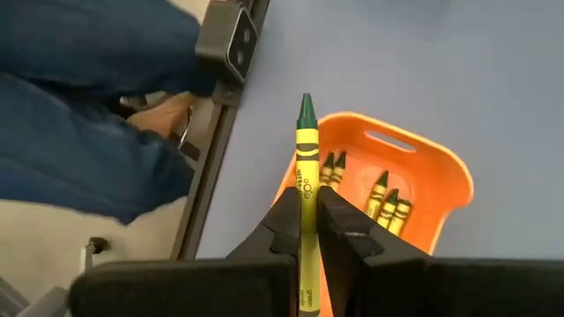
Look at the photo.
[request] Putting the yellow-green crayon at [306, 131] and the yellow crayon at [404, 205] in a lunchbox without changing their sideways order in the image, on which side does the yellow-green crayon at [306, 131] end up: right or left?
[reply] Left.
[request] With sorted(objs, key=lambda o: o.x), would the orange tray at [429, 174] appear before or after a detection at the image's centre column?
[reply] After.
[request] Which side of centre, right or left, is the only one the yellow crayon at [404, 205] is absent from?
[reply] Left.
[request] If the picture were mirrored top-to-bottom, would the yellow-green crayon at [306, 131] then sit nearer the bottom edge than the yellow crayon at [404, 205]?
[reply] Yes.
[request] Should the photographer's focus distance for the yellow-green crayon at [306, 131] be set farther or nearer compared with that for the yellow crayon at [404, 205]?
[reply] Nearer.
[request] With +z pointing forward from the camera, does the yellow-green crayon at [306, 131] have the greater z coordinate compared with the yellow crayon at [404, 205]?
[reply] No.
